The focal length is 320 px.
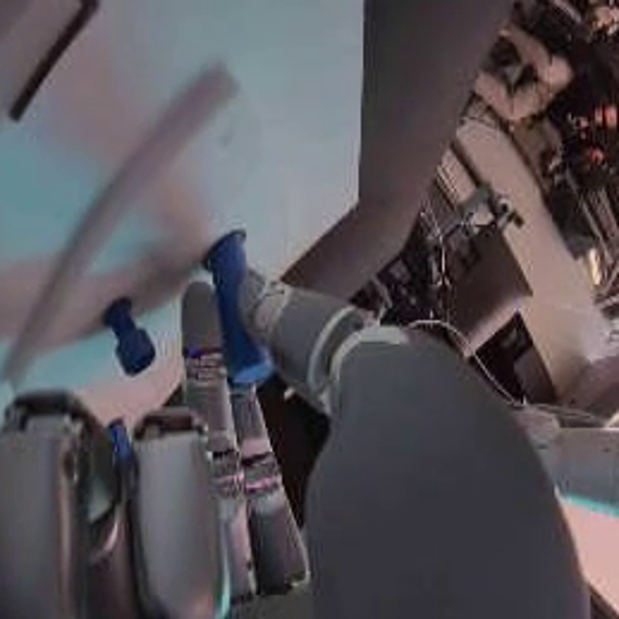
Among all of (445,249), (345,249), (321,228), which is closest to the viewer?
(321,228)

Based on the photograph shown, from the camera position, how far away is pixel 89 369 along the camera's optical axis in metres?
0.119

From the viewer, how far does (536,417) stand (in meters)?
0.394

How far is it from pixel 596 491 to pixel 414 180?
0.383 meters

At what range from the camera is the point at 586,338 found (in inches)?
94.41

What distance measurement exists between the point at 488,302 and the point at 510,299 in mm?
109

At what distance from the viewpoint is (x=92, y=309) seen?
97 mm

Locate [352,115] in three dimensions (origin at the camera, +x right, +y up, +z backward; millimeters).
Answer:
(20, 75, -147)

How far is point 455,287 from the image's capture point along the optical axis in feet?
4.726

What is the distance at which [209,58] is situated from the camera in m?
0.076

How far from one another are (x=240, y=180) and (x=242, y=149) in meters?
0.013

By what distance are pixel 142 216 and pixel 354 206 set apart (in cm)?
18.3

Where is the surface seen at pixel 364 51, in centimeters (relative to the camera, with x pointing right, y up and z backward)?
(2.1, 8.4, -11.7)

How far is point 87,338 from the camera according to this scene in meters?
0.104

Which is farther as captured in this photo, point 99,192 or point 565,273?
point 565,273

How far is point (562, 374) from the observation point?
8.078ft

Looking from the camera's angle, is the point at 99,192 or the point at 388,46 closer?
the point at 99,192
